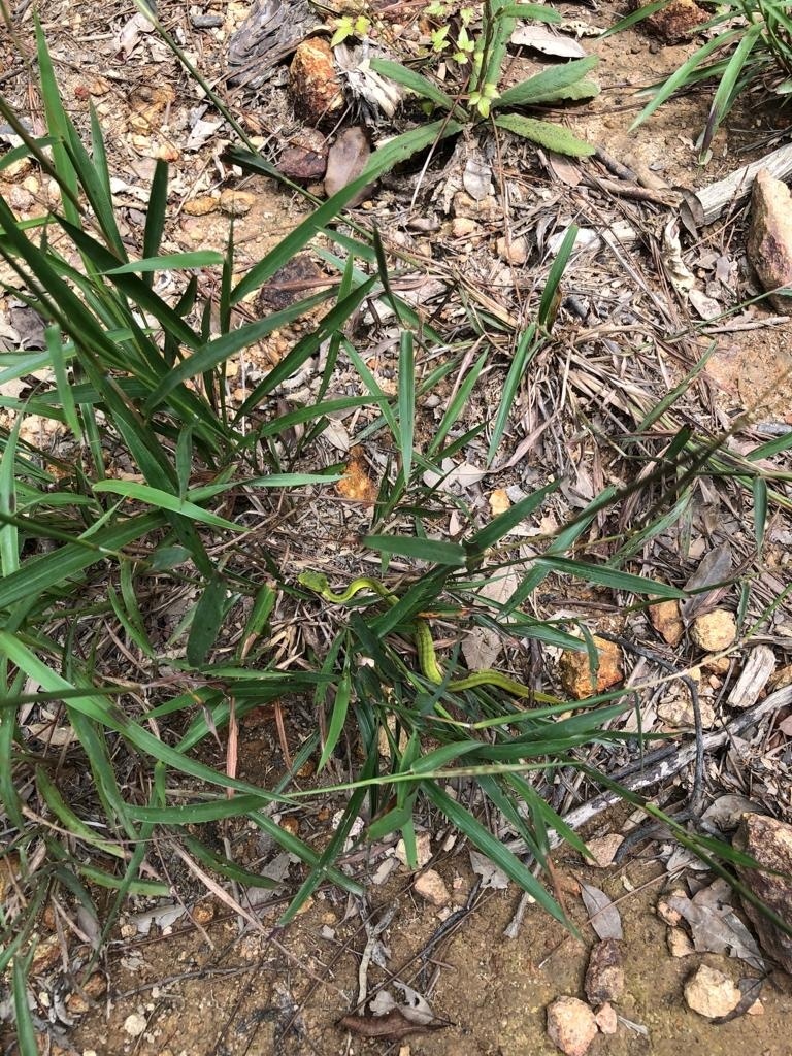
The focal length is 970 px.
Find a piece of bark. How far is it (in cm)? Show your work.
Position in the image: (753, 677)
Edge pixels: (737, 706), (768, 647)
Span in pixels = √((768 − 737)² + (706 − 647)²) = 67 px
Actual span ≈ 4.7 cm
Depth = focal length × actual span / span in pixels = 970 × 4.7 / 67 = 68.0 cm
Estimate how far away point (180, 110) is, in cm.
85.1
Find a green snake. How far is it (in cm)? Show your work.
Position in the image: (421, 639)
Edge pixels: (308, 571), (554, 698)
Span in pixels = √((554 − 308)² + (698 − 571)²) = 277 px
Actual span ≈ 17.6 cm
Depth = focal length × actual span / span in pixels = 970 × 17.6 / 277 = 61.6 cm
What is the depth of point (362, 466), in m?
0.714
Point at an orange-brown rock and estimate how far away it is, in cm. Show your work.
Position in the image: (316, 83)
Edge pixels: (309, 37), (321, 123)
Span in pixels = √((321 − 309)² + (123 − 37)²) = 87 px
Actual span ≈ 7.2 cm
Depth = focal length × actual span / span in pixels = 970 × 7.2 / 87 = 80.3 cm
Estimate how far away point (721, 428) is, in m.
0.729
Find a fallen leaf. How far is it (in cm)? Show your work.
Position in the image: (717, 924)
Edge pixels: (679, 894), (762, 970)
Span in pixels = √((762 − 679)² + (970 − 894)²) = 113 px
Actual span ≈ 7.2 cm
Depth = focal length × actual span / span in pixels = 970 × 7.2 / 113 = 61.8 cm
